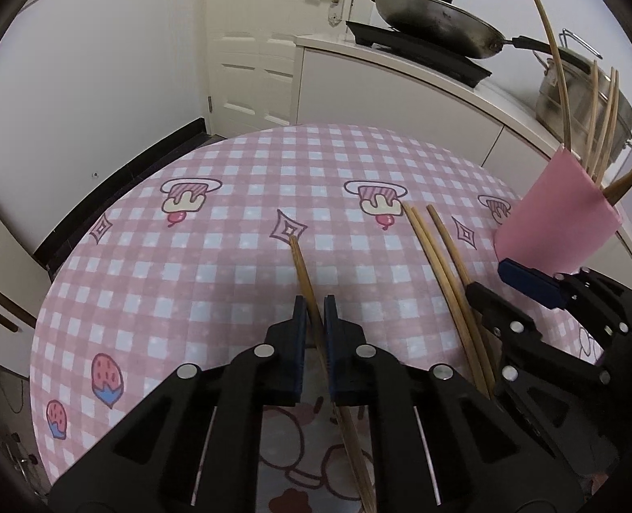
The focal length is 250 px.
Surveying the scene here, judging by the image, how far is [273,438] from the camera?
9.5 centimetres

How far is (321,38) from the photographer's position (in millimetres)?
337

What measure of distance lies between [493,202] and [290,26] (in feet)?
3.345

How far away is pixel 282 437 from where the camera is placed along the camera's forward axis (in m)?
0.095

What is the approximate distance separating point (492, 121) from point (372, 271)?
1.136ft

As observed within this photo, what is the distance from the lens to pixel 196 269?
13.9 centimetres

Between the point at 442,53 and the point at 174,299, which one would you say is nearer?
the point at 174,299

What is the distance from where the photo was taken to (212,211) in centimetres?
16.4

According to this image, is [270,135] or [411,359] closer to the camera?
[411,359]

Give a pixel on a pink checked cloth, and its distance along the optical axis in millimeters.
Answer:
(232,274), 140 millimeters

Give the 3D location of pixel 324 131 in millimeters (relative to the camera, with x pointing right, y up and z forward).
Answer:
(9, 129, 238)

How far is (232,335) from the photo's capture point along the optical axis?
12.1 centimetres

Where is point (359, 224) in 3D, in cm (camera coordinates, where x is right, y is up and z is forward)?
(3.0, 2.2, 17.2)

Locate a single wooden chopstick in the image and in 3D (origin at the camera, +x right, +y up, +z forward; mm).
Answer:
(302, 266), at (-8, -6, 149)

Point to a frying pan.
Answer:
(434,24)

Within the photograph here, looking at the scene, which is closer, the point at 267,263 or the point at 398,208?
the point at 267,263

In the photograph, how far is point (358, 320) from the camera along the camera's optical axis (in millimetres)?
134

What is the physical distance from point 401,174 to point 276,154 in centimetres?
11.4

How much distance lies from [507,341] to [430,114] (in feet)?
1.223

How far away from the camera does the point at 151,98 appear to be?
92.3 centimetres
